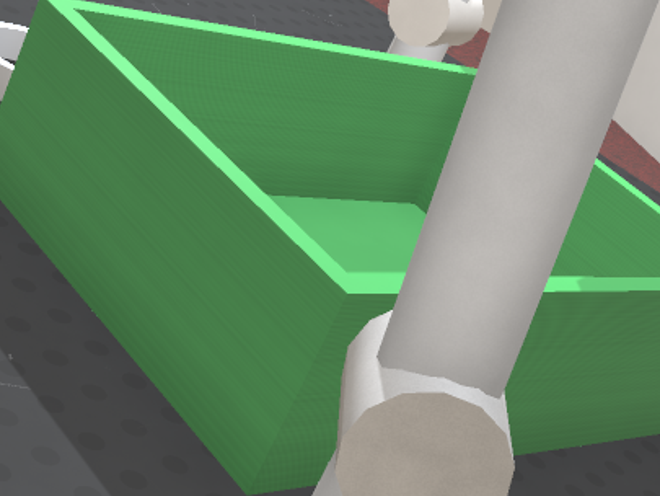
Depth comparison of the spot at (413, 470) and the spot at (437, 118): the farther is the spot at (437, 118).
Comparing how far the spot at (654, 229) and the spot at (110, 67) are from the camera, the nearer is the spot at (110, 67).
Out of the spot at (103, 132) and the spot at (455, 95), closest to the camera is the spot at (103, 132).
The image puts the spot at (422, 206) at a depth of 113.3 cm.
